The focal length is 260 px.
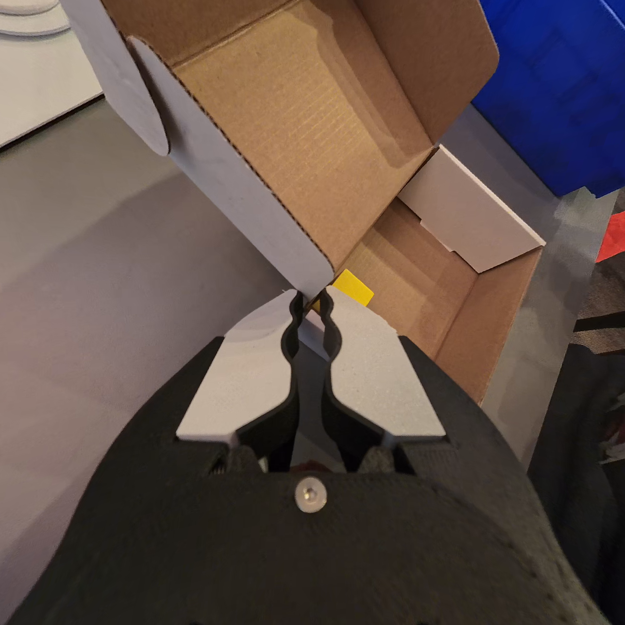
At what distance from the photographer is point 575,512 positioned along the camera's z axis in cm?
19.2

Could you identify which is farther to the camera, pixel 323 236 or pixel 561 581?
pixel 323 236

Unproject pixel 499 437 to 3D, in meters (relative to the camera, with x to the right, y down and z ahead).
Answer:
(0.044, 0.030, 0.062)

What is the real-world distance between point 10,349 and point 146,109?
0.14m

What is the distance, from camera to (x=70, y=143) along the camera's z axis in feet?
0.53

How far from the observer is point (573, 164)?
10.78 inches

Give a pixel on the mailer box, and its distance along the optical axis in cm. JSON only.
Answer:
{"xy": [456, 324], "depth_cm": 20.6}

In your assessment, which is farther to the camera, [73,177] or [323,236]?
[73,177]

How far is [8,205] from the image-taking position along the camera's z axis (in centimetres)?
14.4

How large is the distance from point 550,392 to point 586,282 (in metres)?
0.15

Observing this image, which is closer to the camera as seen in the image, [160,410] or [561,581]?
[561,581]

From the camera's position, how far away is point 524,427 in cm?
21.7

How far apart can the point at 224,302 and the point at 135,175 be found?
10.0 cm

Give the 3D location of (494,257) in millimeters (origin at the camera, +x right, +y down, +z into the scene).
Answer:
(147, -45, 212)

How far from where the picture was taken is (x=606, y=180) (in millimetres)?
266

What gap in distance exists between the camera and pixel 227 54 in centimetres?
10.7

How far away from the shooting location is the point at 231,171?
0.09 meters

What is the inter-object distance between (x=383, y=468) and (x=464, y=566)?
18mm

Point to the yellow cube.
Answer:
(353, 291)
